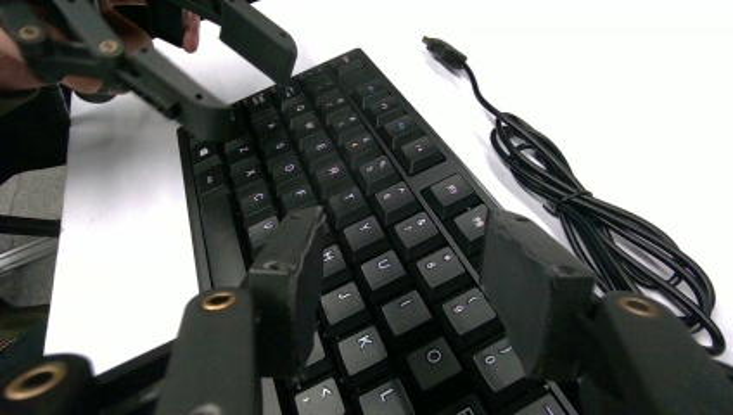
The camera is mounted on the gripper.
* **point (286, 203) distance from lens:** 17.5 cm
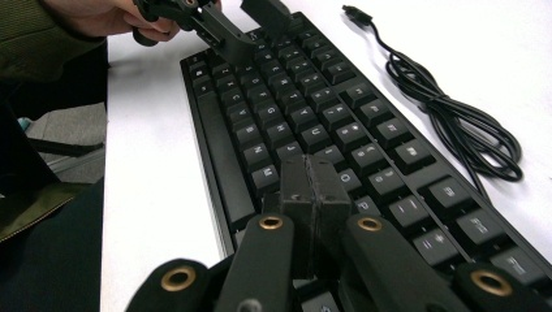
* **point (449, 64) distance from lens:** 22.1 cm
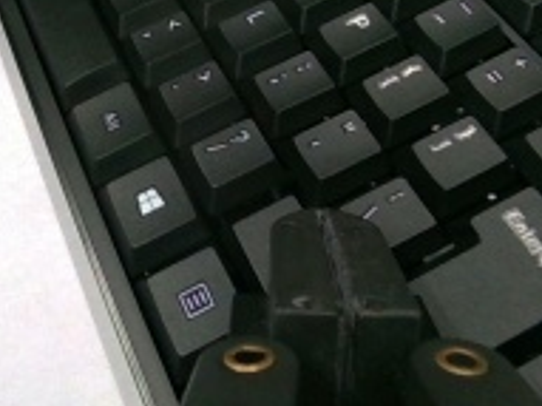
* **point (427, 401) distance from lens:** 6.2 cm
